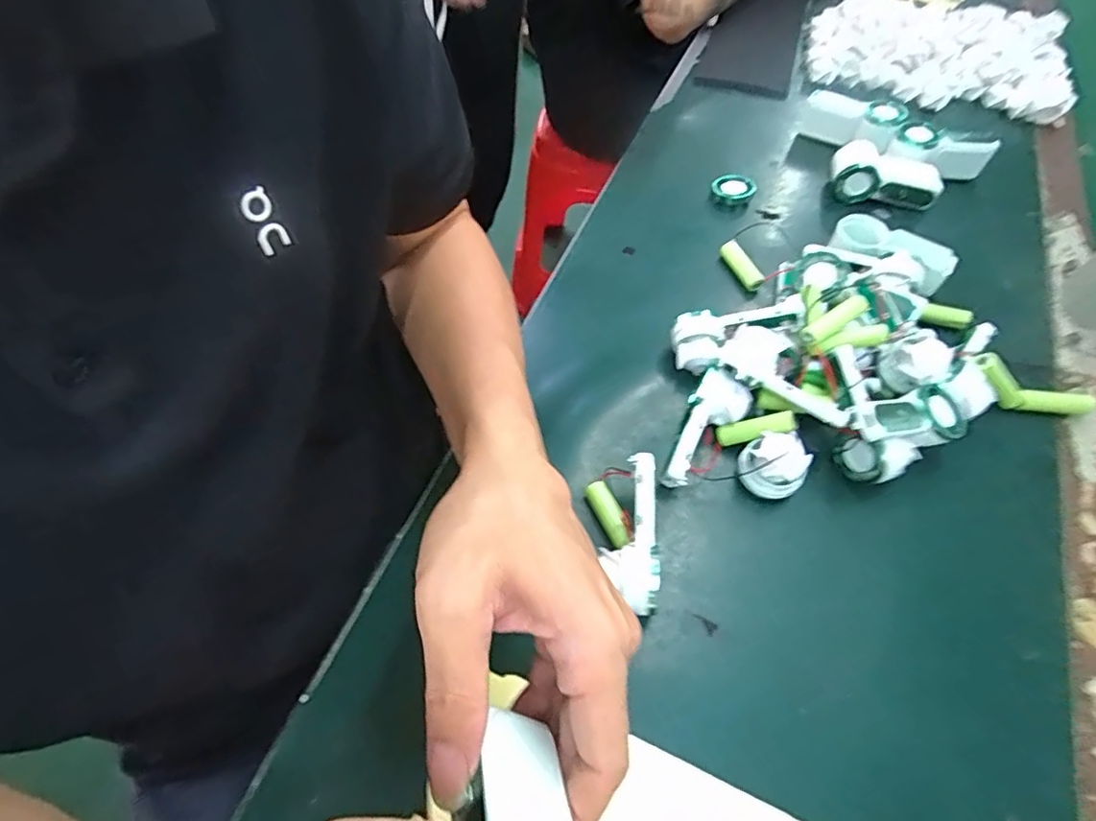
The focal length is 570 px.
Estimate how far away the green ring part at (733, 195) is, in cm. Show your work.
Edge pixels: (710, 192), (756, 192)
True span ~ 4.6 cm
Span in the image = 756 - 710 = 46 px
Depth = focal length * true span / span in the image = 570 * 4.6 / 46 = 57.0 cm
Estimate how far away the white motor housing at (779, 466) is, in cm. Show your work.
Edge pixels: (736, 462), (812, 462)
True span ~ 5.1 cm
Span in the image = 812 - 736 = 76 px
Depth = focal length * true span / span in the image = 570 * 5.1 / 76 = 38.2 cm
